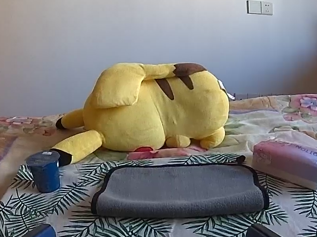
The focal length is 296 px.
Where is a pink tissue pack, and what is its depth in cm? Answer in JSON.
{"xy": [292, 158], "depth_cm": 53.8}
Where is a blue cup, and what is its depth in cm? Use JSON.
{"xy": [44, 171], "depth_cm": 53.9}
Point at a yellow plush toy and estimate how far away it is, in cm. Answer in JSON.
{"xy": [154, 111], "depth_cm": 74.6}
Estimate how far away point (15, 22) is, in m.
1.54
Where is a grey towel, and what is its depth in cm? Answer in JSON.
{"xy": [178, 191], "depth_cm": 53.3}
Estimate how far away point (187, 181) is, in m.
0.57
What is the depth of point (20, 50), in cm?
162.3
